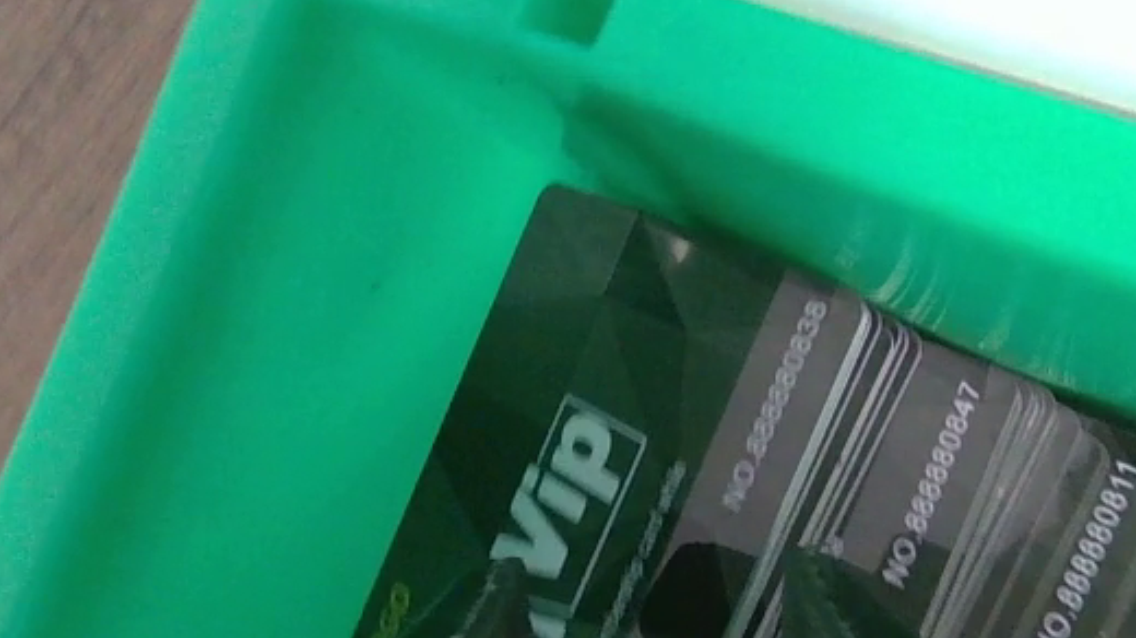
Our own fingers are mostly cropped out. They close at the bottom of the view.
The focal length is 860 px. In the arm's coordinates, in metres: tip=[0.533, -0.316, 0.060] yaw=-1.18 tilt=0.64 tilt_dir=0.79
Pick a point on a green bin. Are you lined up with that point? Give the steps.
Green bin: at (228, 335)
Where the gripper would land if lowered straight down: (688, 584)
Offset right in the image ≈ -0.035 m
Offset up in the image ≈ 0.030 m
Image right, in the arm's axes = (cos(yaw), sin(yaw)) = (cos(-1.18), sin(-1.18)) = (0.381, -0.925)
Image up, in the arm's axes = (-sin(yaw), cos(yaw)) = (0.925, 0.381)
Move = offset right × image right + offset up × image up = -0.035 × (0.381, -0.925) + 0.030 × (0.925, 0.381) = (0.014, 0.044) m
Target = tip + move = (0.533, -0.316) + (0.014, 0.044) = (0.547, -0.272) m
Distance to move = √(0.014² + 0.044²) = 0.046 m
Lined up (within 0.02 m)? 0.046 ≥ 0.02, so no
